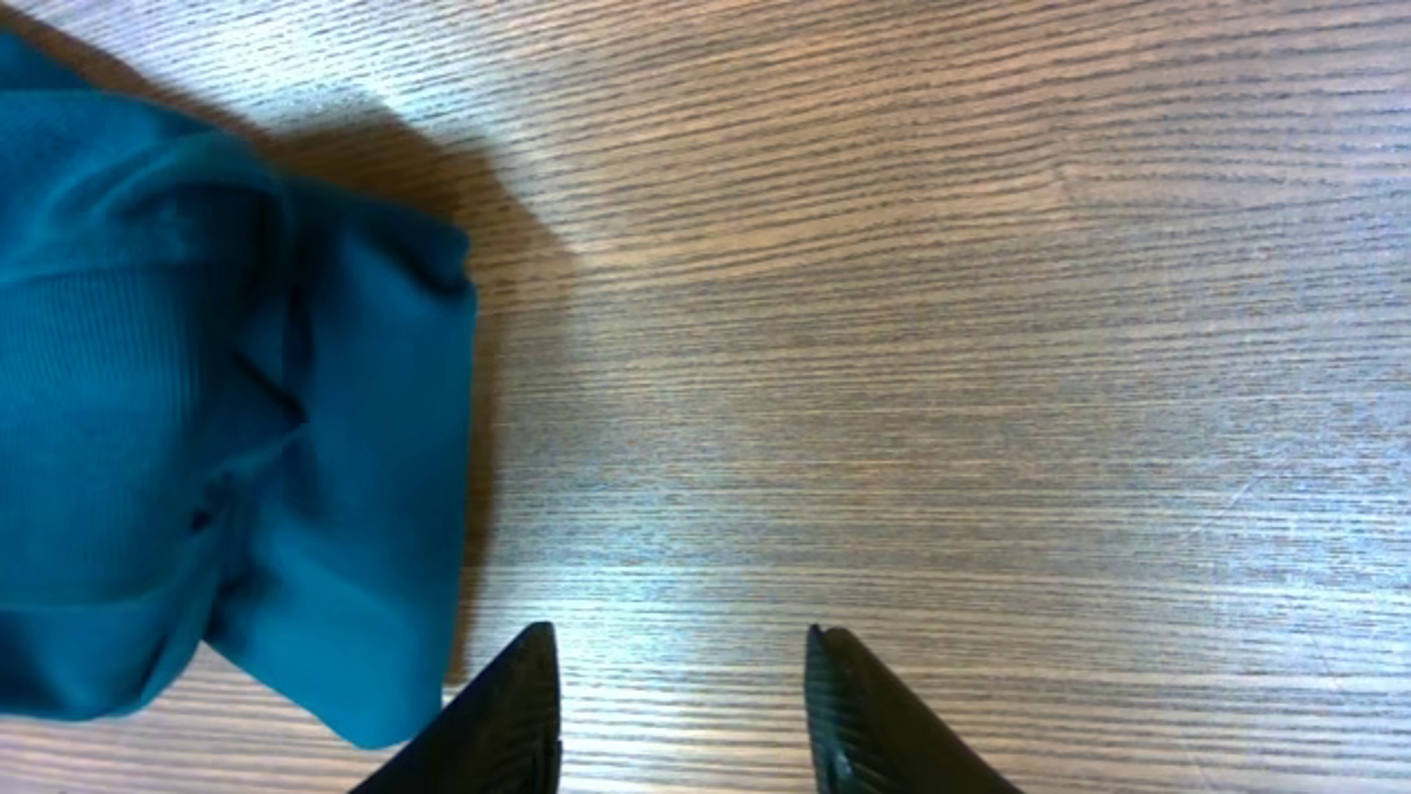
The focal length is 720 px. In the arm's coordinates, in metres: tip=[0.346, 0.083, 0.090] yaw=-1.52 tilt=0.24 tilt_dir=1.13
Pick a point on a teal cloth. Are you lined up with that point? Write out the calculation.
Teal cloth: at (237, 301)
Spot straight below the gripper: (782, 409)
Offset right in the picture ≈ -0.114 m
Offset up in the picture ≈ 0.035 m
Picture right, in the arm's axes = (cos(yaw), sin(yaw)) = (cos(-1.52), sin(-1.52)) = (0.051, -0.999)
Picture up, in the arm's axes = (-sin(yaw), cos(yaw)) = (0.999, 0.051)
Move = offset right × picture right + offset up × picture up = -0.114 × (0.051, -0.999) + 0.035 × (0.999, 0.051) = (0.029, 0.116) m
Target = tip + move = (0.346, 0.083) + (0.029, 0.116) = (0.375, 0.199) m
Length of the move = √(0.029² + 0.116²) = 0.120 m
Lined up (within 0.02 m)? 0.120 ≥ 0.02, so no
